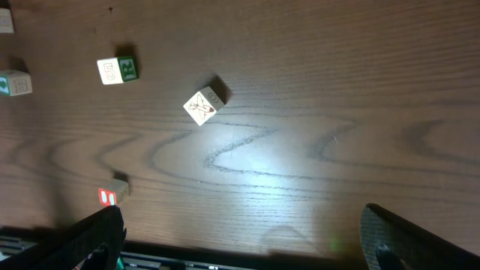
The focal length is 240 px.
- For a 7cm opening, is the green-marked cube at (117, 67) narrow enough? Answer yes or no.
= yes
